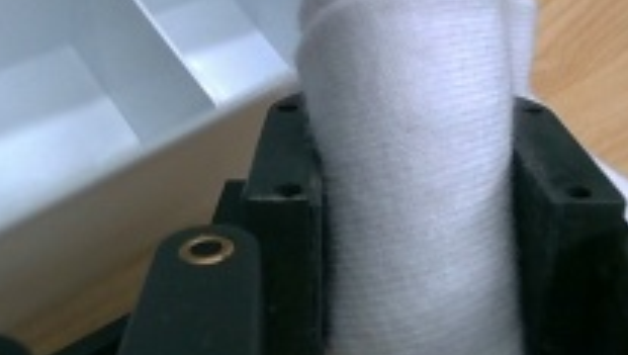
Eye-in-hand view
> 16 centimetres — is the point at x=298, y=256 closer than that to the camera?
yes
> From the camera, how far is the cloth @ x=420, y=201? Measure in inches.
3.5
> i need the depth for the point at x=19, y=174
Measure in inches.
9.8
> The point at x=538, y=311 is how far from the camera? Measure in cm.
8.6
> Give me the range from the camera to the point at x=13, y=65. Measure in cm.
26.3
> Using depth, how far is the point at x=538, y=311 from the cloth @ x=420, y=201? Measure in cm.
2.1
